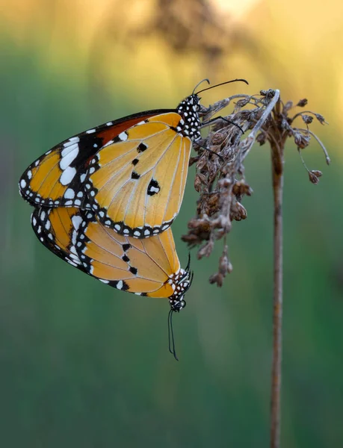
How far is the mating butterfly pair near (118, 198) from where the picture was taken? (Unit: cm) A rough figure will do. In camera coordinates, the mating butterfly pair near (118, 198) has a depth of 16 centimetres.
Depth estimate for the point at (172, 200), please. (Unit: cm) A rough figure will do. Relative to the camera, the point at (172, 200) sits at a depth of 16 centimetres.
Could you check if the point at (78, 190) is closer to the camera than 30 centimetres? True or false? True.
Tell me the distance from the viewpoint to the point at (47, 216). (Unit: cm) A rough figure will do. Looking through the camera, the point at (47, 216) is about 16 centimetres away.
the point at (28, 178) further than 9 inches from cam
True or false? False.
